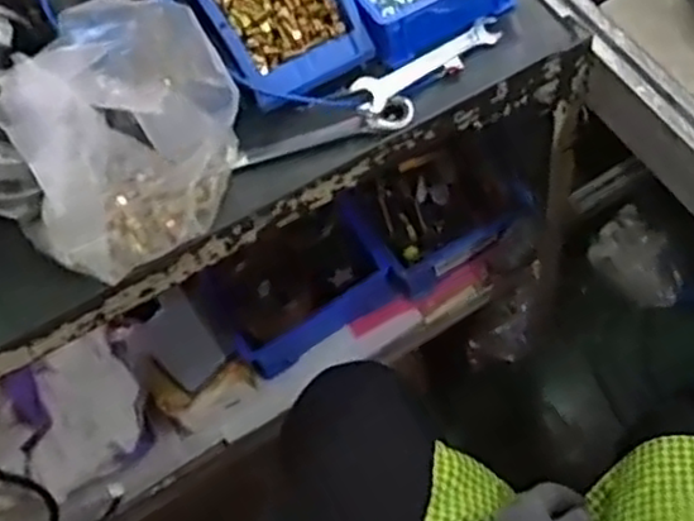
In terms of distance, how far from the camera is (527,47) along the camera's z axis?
0.736 meters

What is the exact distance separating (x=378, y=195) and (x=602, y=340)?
522mm

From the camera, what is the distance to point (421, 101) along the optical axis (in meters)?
0.711

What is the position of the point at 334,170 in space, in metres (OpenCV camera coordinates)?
(-0.009, -0.078, 0.698)

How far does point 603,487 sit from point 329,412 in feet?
0.911

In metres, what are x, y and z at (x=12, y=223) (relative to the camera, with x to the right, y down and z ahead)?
(-0.266, -0.033, 0.712)

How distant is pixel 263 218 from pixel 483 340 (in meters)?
0.702

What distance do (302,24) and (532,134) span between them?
42.3 centimetres

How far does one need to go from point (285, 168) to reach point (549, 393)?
79.1cm

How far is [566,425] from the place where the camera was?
131.3cm

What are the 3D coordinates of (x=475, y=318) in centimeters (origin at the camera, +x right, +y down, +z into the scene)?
(21.2, 9.3, 130.4)

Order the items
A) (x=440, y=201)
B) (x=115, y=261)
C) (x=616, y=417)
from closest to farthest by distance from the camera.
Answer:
(x=115, y=261) → (x=440, y=201) → (x=616, y=417)

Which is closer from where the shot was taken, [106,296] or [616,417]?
[106,296]

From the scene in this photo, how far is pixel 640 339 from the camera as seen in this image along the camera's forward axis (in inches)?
51.32

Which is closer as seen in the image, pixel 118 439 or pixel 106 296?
pixel 106 296

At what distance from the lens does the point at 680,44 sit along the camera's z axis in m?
0.705

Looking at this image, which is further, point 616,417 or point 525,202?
point 616,417

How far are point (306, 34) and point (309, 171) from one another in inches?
4.73

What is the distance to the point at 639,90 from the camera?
68.7cm

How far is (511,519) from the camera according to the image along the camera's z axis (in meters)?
0.644

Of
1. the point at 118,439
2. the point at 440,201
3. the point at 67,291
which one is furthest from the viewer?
the point at 440,201

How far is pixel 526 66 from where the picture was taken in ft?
2.410

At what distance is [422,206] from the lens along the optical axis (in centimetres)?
109.3
